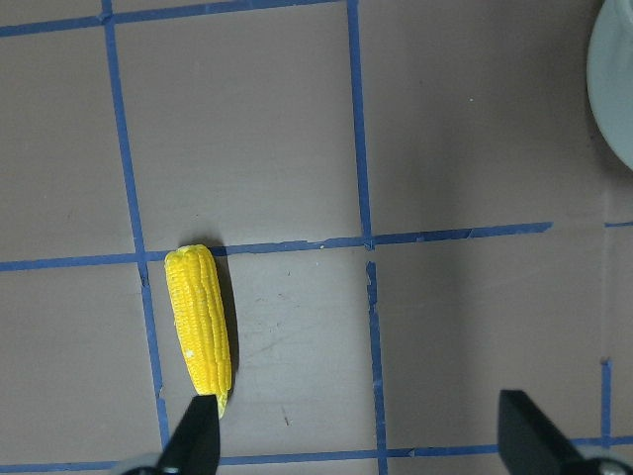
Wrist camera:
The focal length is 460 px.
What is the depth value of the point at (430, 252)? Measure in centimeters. 47.7 cm
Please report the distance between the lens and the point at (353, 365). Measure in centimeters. 50.0 cm
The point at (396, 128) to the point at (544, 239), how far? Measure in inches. 7.5 in
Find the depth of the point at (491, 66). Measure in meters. 0.447 m
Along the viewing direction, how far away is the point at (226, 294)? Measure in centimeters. 49.6 cm
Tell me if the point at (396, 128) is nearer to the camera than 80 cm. yes
